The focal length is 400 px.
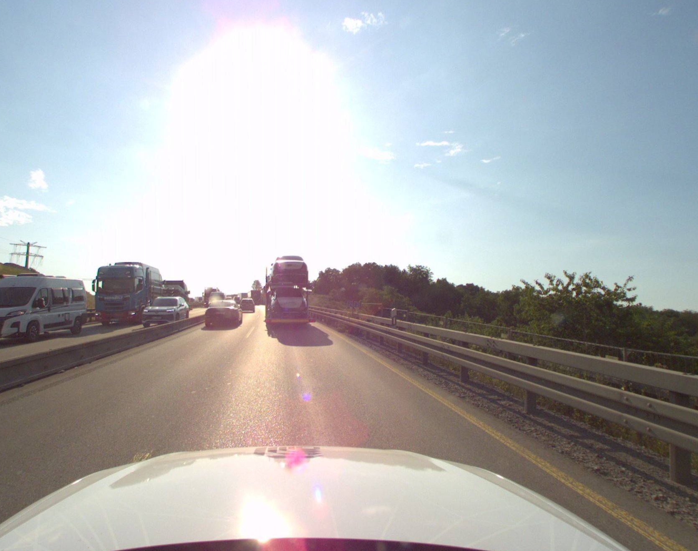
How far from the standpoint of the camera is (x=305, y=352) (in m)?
11.1

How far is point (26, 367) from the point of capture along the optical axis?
6501 millimetres

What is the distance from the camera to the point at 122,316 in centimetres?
2158

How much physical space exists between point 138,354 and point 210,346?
2371mm

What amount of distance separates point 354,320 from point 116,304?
14669 mm

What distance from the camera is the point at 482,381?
27.3 feet

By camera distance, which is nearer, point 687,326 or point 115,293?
point 687,326

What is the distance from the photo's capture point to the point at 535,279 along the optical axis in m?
20.5

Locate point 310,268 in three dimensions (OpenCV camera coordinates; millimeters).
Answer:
(-2066, -350, 19743)

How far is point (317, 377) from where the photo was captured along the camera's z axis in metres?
7.63

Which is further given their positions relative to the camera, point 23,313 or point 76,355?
point 23,313

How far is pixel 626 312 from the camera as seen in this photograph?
58.0ft

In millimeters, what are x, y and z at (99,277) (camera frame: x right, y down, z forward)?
(-14638, 85, 21516)

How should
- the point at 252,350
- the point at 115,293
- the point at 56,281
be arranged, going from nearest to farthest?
the point at 252,350, the point at 56,281, the point at 115,293

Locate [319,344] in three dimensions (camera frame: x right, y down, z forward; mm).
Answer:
(-1089, 2249, 13278)

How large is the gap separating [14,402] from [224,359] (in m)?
4.89

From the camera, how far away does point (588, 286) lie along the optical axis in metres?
20.3

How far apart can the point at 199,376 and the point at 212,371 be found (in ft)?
2.12

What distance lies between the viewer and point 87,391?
236 inches

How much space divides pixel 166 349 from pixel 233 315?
9140 mm

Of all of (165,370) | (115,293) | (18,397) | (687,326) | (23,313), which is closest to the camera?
(18,397)

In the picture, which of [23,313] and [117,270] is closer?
[23,313]

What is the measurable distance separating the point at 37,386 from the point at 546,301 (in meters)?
21.1
